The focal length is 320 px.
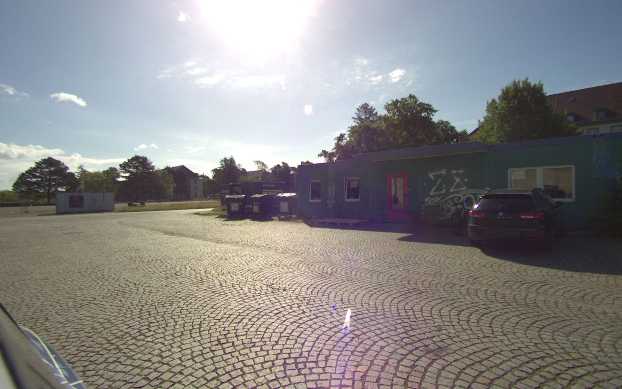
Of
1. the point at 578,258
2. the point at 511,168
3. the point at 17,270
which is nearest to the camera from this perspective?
the point at 578,258

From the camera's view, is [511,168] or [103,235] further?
[103,235]

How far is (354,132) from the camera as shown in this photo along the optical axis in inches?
1565

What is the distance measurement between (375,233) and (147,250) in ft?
24.3

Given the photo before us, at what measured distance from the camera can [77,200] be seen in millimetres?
41227

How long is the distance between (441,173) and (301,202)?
7.84 meters

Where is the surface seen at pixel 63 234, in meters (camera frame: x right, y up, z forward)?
(-10.67, -1.76, 14.17)

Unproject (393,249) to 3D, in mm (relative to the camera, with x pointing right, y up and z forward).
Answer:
(2285, -1421, 8466)

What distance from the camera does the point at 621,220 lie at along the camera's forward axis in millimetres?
8790

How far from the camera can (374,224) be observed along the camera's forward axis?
1475cm

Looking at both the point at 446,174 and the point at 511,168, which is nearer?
the point at 511,168

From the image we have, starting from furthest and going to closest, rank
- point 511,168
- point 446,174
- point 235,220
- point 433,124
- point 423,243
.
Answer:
1. point 433,124
2. point 235,220
3. point 446,174
4. point 511,168
5. point 423,243

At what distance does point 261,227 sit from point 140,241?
17.4 ft

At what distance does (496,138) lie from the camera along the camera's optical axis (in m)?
31.8

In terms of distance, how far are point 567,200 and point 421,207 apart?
14.6 ft

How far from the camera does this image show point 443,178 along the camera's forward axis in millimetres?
12913

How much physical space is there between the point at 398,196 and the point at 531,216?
10010mm

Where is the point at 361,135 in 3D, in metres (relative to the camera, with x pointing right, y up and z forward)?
(6.86, 6.96, 40.16)

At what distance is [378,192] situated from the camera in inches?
587

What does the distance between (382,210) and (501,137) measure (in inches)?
926

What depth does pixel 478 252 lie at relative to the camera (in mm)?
7611

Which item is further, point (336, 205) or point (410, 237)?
point (336, 205)

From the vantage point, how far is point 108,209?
143 feet
